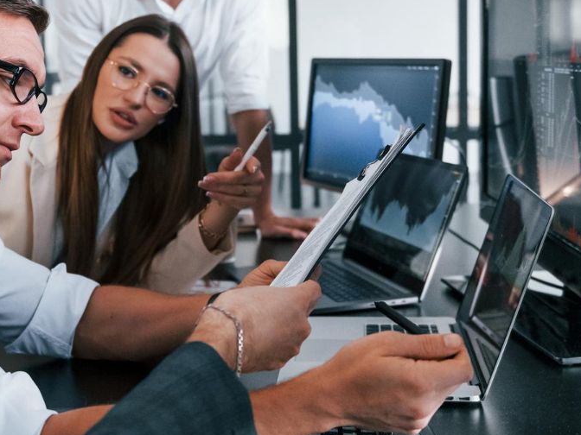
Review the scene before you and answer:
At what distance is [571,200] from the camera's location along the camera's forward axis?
126 cm

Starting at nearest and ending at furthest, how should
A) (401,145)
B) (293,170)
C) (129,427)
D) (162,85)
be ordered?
(129,427), (401,145), (162,85), (293,170)

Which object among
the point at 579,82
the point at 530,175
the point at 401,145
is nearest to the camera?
the point at 401,145

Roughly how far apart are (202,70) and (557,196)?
1667mm

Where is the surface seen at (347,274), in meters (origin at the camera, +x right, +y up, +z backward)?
(0.11, -0.11, -1.73)

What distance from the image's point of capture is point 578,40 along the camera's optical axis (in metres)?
1.18

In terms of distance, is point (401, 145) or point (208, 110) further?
point (208, 110)

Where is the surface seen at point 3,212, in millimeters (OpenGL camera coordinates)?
(-622, 10, -1855)

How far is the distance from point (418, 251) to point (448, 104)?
45 centimetres

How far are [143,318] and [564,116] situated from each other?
0.67 metres

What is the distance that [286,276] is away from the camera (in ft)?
3.25

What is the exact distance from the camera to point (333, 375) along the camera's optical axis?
31.6 inches

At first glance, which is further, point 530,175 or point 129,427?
point 530,175

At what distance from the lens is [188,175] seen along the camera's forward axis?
6.54ft

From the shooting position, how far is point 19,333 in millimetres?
1349

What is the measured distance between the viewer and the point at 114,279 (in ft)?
5.73

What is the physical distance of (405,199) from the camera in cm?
168

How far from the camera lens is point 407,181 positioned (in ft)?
5.55

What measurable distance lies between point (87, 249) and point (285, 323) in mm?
990

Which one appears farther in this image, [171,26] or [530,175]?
[171,26]

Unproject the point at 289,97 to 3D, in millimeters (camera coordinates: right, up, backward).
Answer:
(-10, 648, -4695)

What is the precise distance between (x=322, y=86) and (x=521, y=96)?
2.89ft

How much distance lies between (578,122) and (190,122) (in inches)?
40.6
